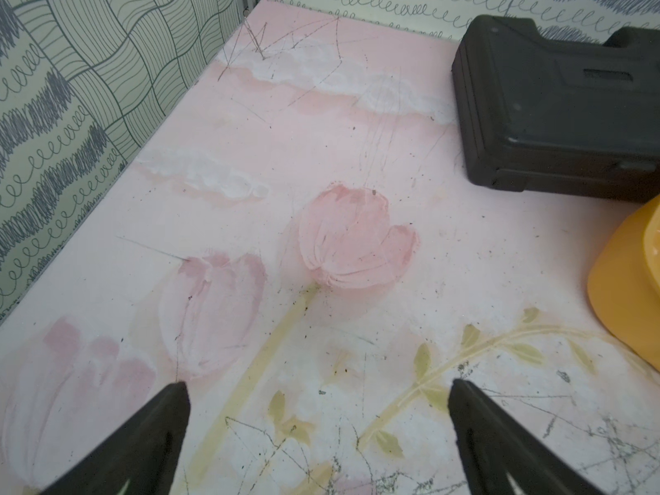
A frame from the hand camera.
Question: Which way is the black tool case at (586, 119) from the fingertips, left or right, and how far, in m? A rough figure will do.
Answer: My estimate is 0.23 m to the right.

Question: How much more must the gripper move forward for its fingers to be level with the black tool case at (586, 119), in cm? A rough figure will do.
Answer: Looks like 19 cm.

